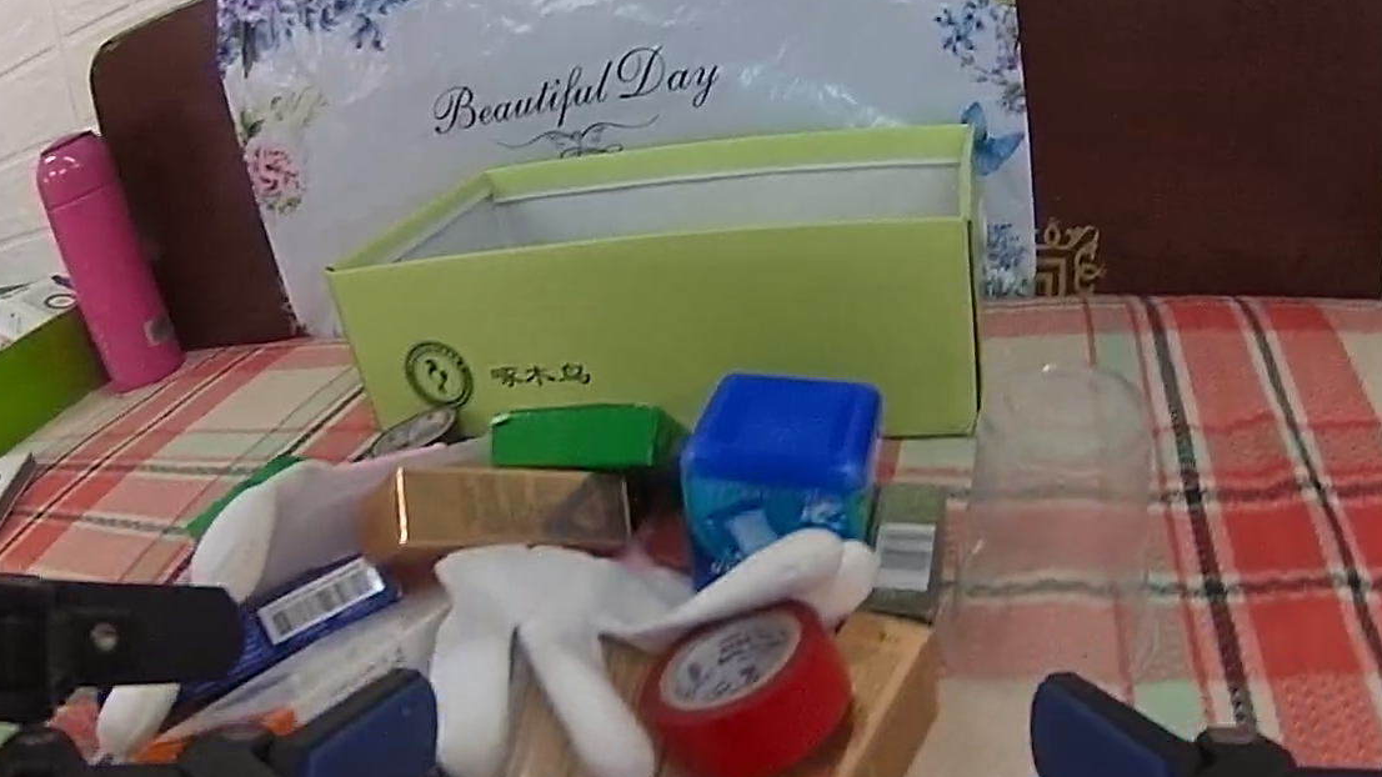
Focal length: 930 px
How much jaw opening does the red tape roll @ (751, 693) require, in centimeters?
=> 4.5
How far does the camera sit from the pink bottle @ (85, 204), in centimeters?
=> 52.9
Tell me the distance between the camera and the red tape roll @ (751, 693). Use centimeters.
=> 19.6
